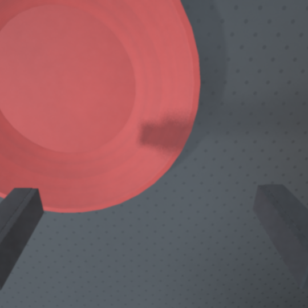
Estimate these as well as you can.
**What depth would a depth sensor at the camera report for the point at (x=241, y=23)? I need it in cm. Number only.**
13.8

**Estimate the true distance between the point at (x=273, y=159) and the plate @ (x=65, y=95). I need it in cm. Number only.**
14.3

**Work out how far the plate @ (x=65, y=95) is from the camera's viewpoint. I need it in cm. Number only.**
14.4

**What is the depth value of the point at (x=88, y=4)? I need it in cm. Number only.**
12.4

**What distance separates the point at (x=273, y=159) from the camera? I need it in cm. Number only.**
17.7

